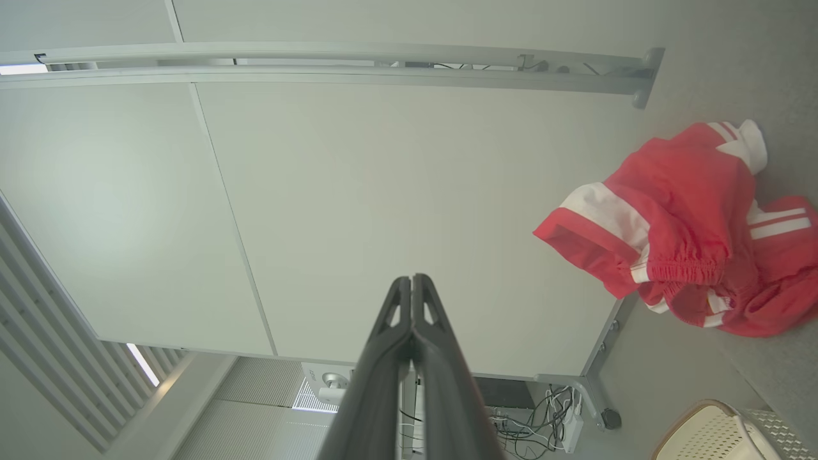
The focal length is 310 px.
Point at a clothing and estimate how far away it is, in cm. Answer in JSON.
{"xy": [666, 230], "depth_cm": 23.5}
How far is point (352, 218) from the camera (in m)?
0.851
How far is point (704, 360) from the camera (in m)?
0.686
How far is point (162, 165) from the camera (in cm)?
79.2
